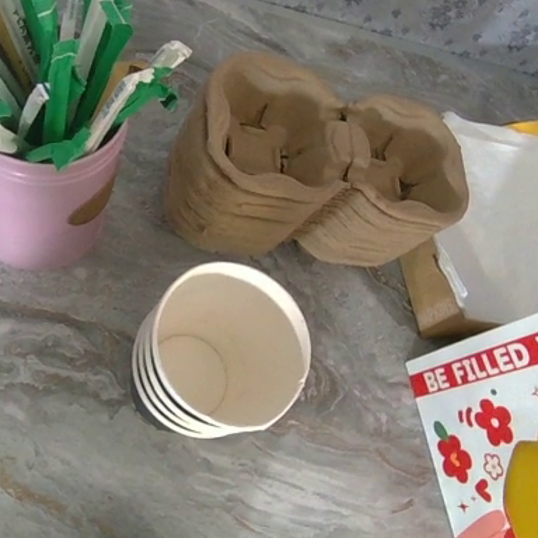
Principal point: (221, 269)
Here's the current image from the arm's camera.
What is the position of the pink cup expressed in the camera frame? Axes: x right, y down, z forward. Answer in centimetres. -11.6, -3.5, 34.3
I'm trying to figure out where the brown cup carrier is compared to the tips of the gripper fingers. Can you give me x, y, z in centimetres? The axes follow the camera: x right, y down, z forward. 4.1, -8.7, 26.1
